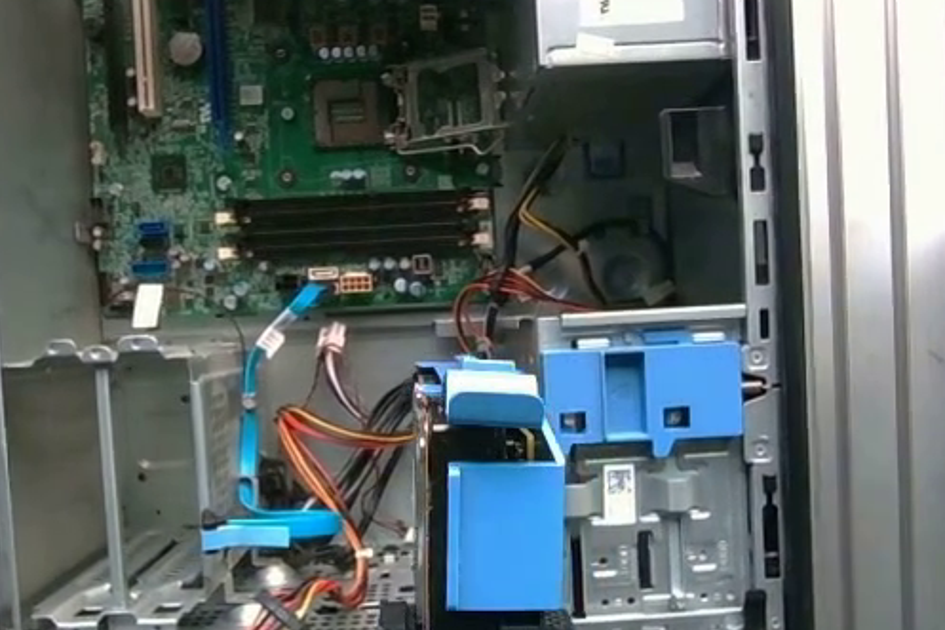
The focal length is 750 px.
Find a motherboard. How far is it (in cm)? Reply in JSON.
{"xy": [295, 98], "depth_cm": 45.2}
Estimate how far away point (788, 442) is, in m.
0.305
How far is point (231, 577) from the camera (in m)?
0.368
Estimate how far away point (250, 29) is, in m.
0.451
